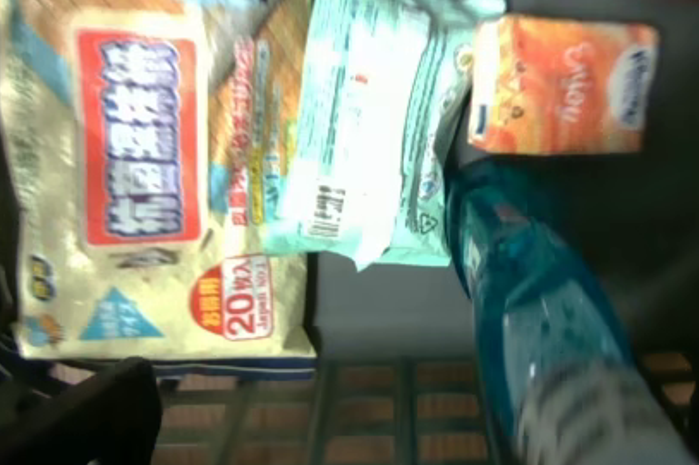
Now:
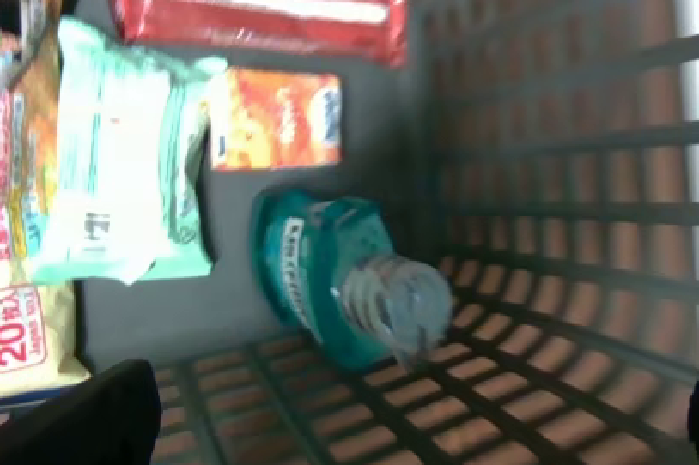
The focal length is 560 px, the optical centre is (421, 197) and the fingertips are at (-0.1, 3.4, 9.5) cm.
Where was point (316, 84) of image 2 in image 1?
[622, 42]
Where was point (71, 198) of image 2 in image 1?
[306, 167]
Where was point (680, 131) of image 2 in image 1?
out of view
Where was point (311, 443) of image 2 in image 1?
out of view
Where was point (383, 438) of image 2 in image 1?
out of view
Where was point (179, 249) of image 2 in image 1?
[417, 238]
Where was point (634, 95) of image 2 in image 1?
out of view
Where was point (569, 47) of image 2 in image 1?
out of view
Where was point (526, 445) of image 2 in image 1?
out of view
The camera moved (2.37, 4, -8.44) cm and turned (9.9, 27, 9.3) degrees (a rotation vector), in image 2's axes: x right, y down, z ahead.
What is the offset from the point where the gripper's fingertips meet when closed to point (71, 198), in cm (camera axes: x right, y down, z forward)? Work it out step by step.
In image 1: (306, 167)
Lens distortion: small
Corrected for the turn = (306, 167) rotated by (-9.9, -27, -9.3) degrees = (-24, 320)
Parallax in y = 320 - 198 = 122 px
Pixels from centre = 320 - 197 = 123 px
Depth = (focal length · move down - pixels from centre · move ahead) / parallax = (560 · 4 - 123 · (-8.44)) / 122 = (2240 - (-1038.12)) / 122 = 3278.12 / 122 = 26.9 cm
Right of the camera ≈ -17.0 cm
Down from the camera ≈ 0.0 cm
Offset = (right, down, depth) - fingertips = (-17.0, 0.0, 26.9) - (-0.1, 3.4, 9.5) = (-16.9, -3.4, 17.4) cm
Would the fingertips close on that exact spot? no
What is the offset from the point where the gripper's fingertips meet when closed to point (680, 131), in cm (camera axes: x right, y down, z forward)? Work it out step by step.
In image 1: out of view, so can't triangulate
Estimated depth ≈ 24.0 cm
Right of the camera = (x - centre x) · depth / focal length = (680 - 421) · 24.0 / 560 = 11.1 cm
Down from the camera = (y - centre y) · depth / focal length = (131 - 197) · 24.0 / 560 = -2.8 cm
Offset = (right, down, depth) - fingertips = (11.1, -2.8, 24.0) - (-0.1, 3.4, 9.5) = (11.2, -6.2, 14.5) cm
Would the fingertips close on that exact spot? no
